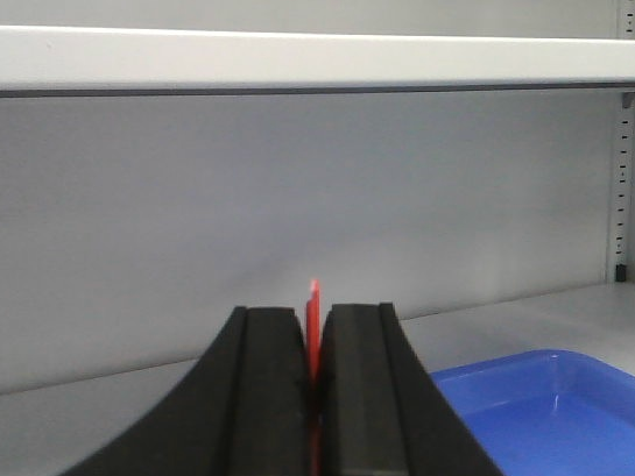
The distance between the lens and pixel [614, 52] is 26 cm.
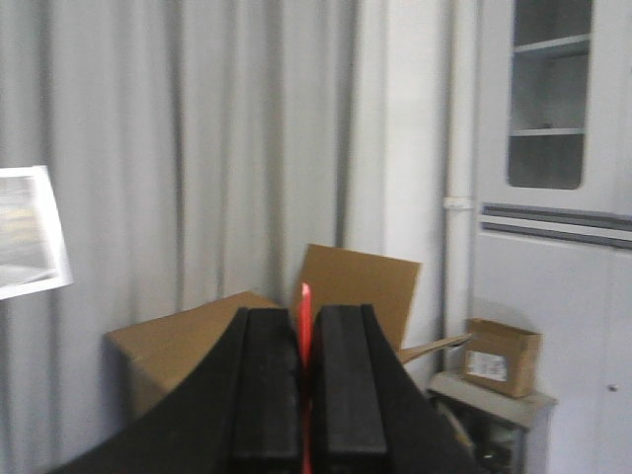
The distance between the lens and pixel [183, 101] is 138 cm.
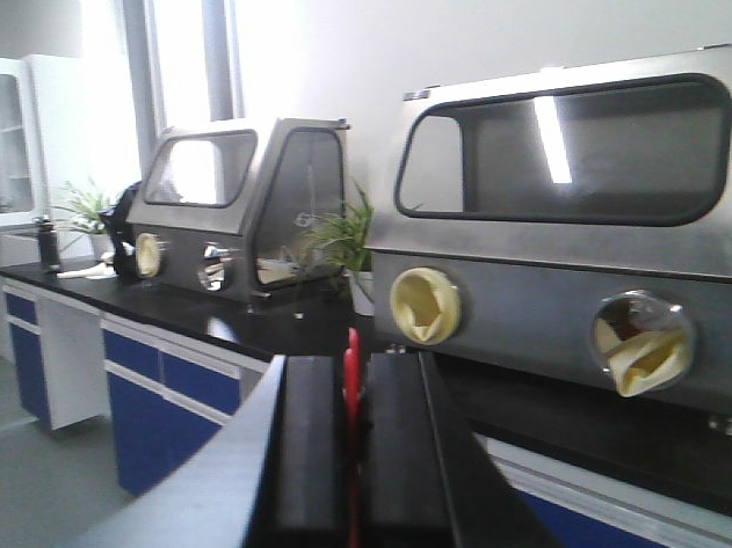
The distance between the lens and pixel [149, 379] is 174 cm.
